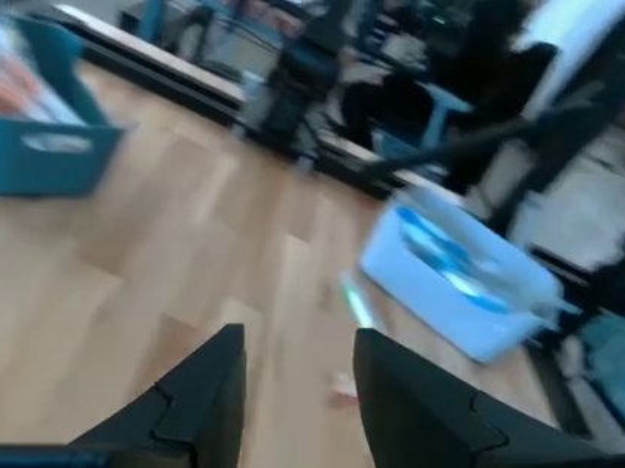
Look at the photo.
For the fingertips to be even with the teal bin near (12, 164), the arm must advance 0.289 m.
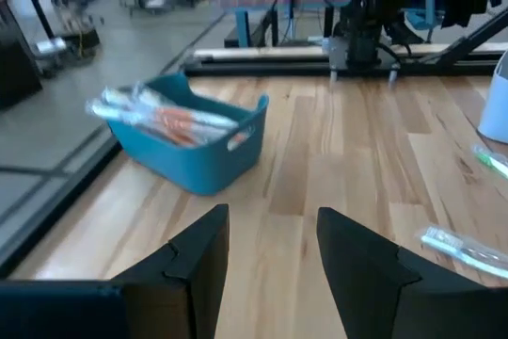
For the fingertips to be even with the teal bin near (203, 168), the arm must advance 0.211 m.
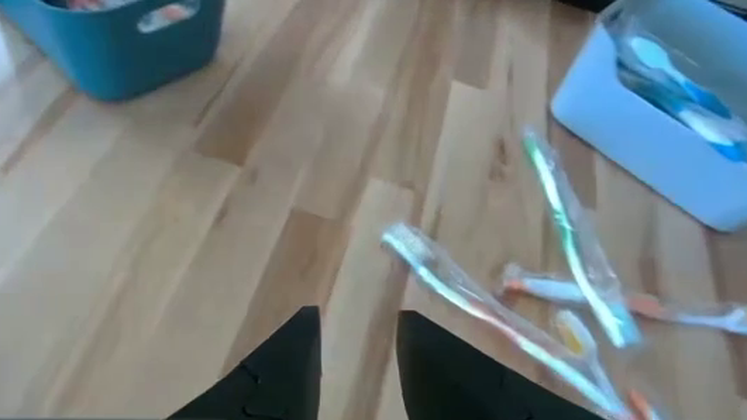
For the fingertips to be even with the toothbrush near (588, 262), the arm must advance 0.197 m.
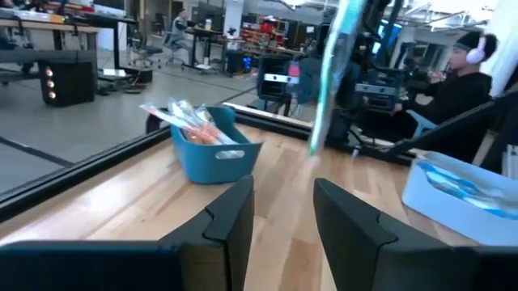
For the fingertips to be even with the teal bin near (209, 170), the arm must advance 0.292 m.
